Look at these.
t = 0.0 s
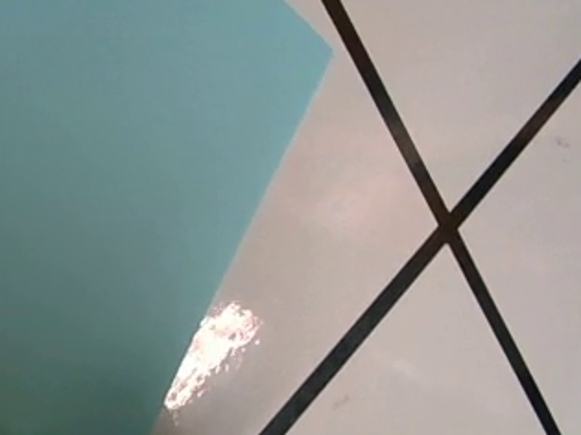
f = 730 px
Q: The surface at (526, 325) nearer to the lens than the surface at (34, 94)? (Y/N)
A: N.
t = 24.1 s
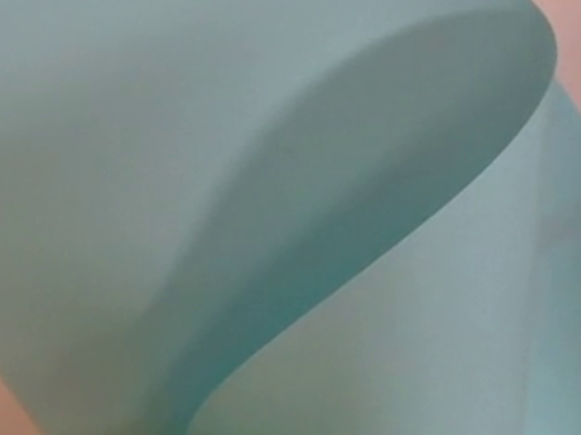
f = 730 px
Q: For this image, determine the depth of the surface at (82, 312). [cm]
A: 10.3
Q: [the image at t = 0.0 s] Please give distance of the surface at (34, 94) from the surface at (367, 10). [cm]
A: 6.5
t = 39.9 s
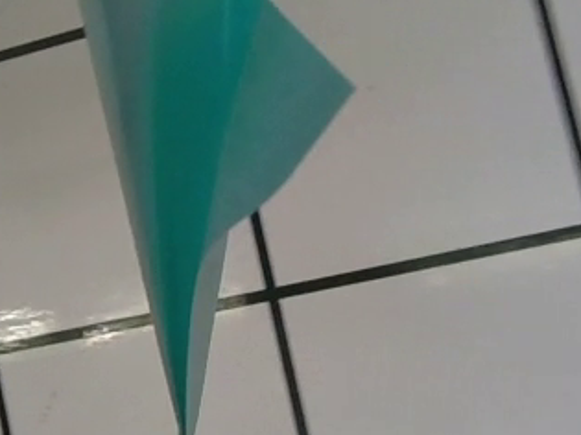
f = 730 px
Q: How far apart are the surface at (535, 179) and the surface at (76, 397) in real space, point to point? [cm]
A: 16.3
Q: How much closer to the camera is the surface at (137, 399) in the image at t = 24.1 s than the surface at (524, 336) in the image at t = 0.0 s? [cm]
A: 5.9
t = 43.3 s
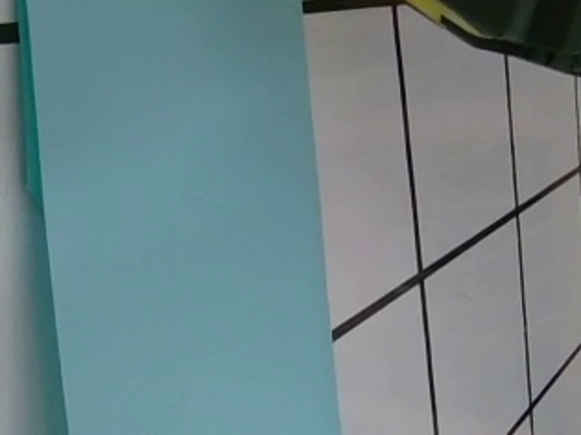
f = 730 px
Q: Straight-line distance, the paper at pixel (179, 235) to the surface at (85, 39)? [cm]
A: 4.9
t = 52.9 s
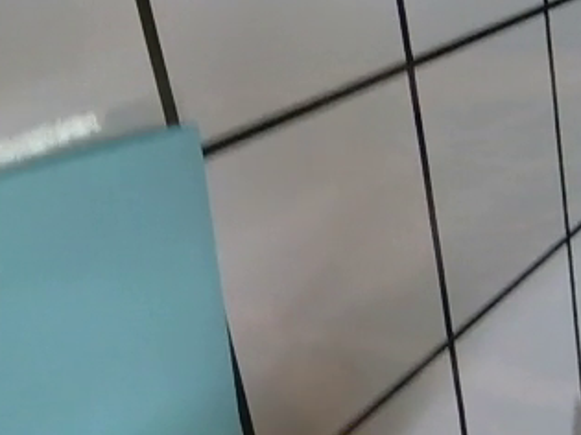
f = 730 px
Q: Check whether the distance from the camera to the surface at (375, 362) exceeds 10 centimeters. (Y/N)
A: Y.
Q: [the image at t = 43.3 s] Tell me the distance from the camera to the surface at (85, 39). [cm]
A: 14.7
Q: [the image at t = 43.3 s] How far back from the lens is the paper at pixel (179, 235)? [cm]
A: 16.8
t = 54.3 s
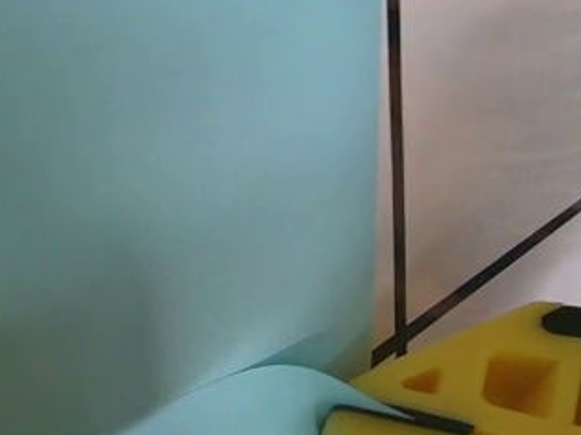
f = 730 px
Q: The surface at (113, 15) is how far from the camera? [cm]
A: 8.4
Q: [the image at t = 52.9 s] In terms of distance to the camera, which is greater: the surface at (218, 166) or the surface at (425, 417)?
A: surface at (425, 417)
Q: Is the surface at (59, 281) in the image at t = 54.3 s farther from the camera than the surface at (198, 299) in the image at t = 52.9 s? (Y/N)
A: N.
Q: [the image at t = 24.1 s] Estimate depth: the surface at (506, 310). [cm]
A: 11.9
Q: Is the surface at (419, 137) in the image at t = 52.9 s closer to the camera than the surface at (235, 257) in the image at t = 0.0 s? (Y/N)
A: N.
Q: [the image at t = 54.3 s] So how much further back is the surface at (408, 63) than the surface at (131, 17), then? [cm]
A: 4.7
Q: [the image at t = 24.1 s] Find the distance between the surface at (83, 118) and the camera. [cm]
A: 10.3
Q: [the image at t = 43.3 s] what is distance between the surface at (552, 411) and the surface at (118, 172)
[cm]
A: 32.8
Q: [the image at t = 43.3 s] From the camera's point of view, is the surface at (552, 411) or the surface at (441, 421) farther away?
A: surface at (552, 411)
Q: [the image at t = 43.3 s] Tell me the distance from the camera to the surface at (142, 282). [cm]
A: 15.9
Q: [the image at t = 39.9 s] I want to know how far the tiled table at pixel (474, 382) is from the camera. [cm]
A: 23.4
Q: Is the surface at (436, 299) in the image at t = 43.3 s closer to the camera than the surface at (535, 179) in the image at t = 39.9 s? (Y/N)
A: N.
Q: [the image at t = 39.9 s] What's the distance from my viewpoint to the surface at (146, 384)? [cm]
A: 23.8
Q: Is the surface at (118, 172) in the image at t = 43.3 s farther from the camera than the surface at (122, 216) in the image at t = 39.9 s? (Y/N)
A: N.
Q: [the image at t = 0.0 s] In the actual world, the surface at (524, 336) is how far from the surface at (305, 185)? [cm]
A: 6.8
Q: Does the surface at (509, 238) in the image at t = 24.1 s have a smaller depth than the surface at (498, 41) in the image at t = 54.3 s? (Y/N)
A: Y.
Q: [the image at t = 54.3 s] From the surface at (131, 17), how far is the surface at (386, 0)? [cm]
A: 5.3
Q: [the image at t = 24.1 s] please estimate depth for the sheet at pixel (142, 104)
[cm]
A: 10.5
